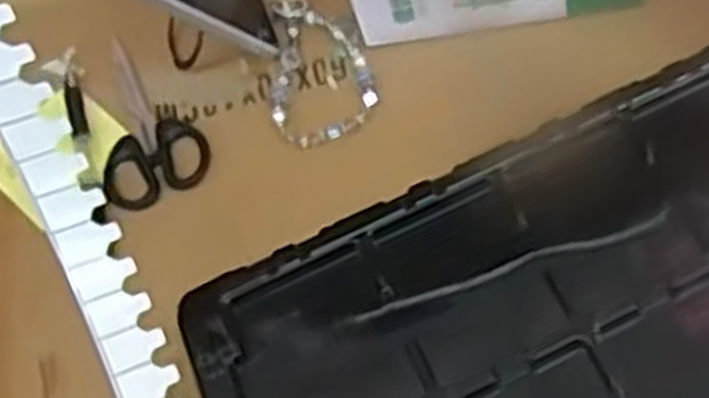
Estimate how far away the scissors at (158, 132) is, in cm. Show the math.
Opposite edges: (124, 48), (110, 207)
Physical size across the view ~ 10.0 cm
Apparent size = sqrt((124 - 110)**2 + (207 - 48)**2) = 160 px
Focal length ~ 1020 px
Depth = focal length * physical size / apparent size = 1020 * 10.0 / 160 = 63.8 cm
